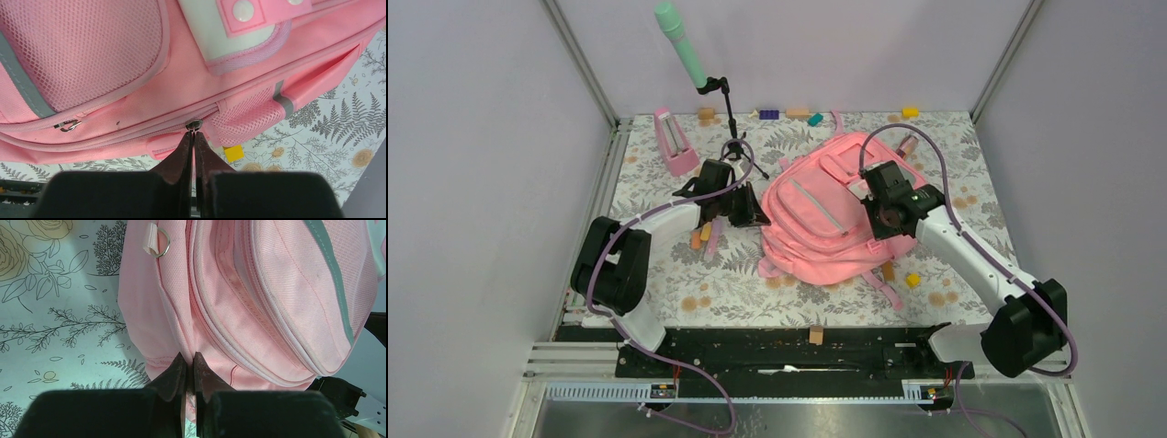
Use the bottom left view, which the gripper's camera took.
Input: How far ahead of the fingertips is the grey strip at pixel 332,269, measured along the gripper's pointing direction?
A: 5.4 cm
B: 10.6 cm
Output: A
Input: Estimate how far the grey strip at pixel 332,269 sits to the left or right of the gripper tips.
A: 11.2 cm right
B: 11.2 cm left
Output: A
